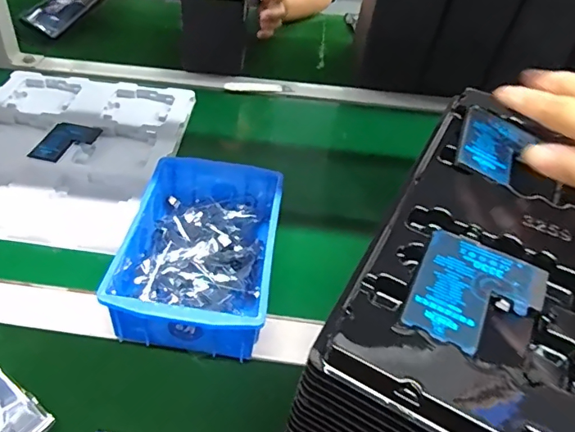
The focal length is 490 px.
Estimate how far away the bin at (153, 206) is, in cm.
46.0
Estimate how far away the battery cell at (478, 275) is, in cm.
24.9
